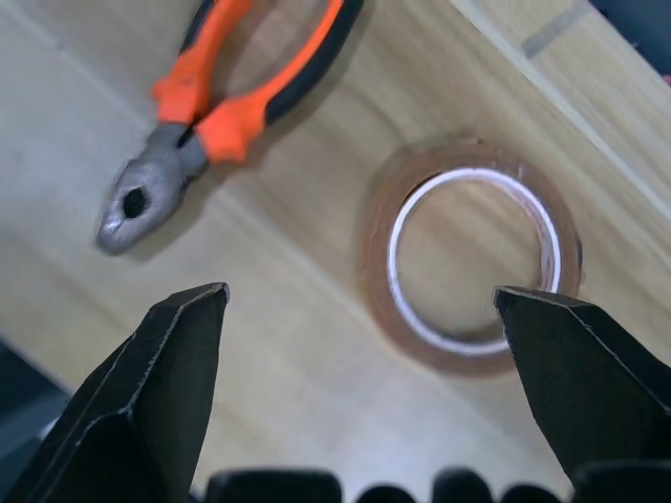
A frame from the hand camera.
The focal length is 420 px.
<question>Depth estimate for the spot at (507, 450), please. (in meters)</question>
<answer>It's roughly 0.189 meters from the lens.</answer>
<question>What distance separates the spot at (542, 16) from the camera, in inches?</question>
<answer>The depth is 7.9 inches.</answer>
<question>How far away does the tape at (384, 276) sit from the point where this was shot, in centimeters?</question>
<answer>Maybe 17.9 centimeters.</answer>
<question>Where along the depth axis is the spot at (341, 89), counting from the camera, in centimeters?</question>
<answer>Close to 17.9 centimeters.</answer>
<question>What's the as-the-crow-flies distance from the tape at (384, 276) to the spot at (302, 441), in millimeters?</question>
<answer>It's about 78 millimeters.</answer>
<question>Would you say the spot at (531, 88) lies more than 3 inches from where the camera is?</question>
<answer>Yes</answer>
